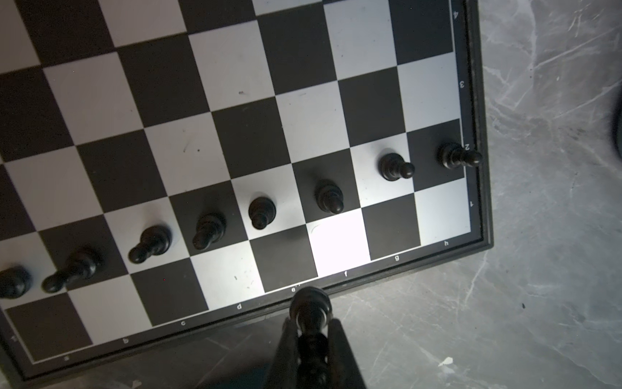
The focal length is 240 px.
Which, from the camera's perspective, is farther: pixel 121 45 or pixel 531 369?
pixel 531 369

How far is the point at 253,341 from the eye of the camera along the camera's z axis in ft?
0.605

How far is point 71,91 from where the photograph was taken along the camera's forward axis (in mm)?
123

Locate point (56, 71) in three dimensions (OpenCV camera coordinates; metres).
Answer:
(-0.126, -0.057, 0.121)

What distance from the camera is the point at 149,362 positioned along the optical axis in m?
0.178

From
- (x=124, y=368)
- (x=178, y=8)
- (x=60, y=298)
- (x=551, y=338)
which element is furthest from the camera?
(x=551, y=338)

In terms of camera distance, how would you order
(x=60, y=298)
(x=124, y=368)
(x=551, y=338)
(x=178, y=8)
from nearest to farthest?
(x=178, y=8), (x=60, y=298), (x=124, y=368), (x=551, y=338)

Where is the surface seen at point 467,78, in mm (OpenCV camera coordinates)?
(94, -65, 145)

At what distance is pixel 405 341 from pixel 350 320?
0.172ft

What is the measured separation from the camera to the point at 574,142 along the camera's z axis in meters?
0.184

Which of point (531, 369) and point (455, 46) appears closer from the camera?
point (455, 46)

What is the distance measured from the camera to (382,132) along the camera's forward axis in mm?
145

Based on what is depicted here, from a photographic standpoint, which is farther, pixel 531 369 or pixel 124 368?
pixel 531 369

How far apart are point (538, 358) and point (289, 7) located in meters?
0.332

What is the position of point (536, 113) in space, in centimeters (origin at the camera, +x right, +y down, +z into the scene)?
(16.5, -5.5, 17.6)

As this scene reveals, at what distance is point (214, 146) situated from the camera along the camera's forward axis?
0.444 feet

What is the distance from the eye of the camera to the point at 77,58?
121 millimetres

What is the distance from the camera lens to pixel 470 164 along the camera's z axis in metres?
0.133

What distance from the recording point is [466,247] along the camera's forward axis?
0.165 metres

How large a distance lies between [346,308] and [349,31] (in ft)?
0.575

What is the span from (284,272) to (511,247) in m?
0.184

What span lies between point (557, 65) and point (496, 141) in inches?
2.49

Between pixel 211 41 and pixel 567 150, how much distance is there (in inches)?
10.15
